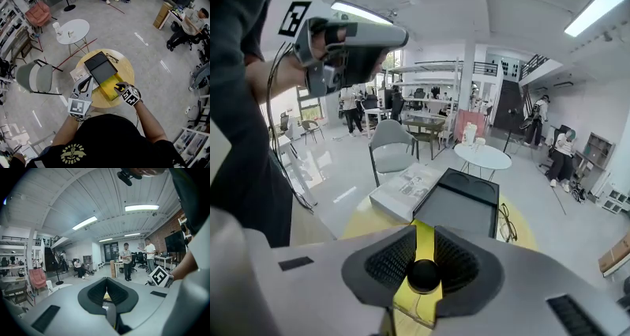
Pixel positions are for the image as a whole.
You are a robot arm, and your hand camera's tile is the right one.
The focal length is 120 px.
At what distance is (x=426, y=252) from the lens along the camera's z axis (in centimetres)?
26.5

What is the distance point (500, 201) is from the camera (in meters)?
0.39

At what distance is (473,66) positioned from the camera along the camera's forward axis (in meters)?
2.33

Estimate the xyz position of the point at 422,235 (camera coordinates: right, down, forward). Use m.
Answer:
(0.006, 0.179, 0.297)

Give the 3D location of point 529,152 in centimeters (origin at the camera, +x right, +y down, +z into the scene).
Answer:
(287.9, -40.5, 249.4)

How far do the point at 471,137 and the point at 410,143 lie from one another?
70.4cm

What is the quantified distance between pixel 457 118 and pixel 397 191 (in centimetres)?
300.4

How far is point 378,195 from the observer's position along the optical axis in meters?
0.38

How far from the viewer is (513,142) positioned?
2.65m

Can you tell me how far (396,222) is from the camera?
0.34 m

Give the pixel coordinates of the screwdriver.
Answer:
(423, 274)

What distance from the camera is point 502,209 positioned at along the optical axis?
36.3 centimetres

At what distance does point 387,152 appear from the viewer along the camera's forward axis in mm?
2574

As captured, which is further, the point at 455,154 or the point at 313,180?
the point at 455,154

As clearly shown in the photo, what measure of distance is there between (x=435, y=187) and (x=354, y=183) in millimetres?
1748

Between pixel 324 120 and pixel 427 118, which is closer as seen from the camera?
pixel 427 118

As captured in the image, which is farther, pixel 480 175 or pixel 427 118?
pixel 427 118

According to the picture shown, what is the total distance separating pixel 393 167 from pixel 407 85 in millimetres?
2989
